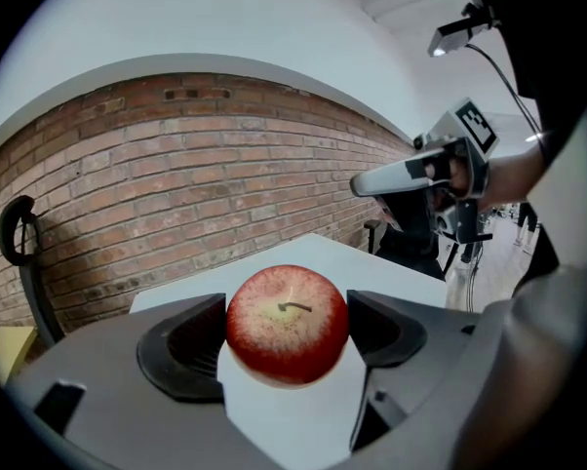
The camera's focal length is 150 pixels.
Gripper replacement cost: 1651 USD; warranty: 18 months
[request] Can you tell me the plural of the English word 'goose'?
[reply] Geese
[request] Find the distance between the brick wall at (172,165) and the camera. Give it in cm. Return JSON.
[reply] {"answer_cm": 33.2}
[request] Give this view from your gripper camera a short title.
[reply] Gripper Holding an Apple
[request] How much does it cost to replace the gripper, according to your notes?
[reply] 1651 USD
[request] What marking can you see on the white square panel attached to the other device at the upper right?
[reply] It has a blocky black-and-white pattern, like a printed visual marker.
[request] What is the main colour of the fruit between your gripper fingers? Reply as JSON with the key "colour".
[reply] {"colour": "red"}
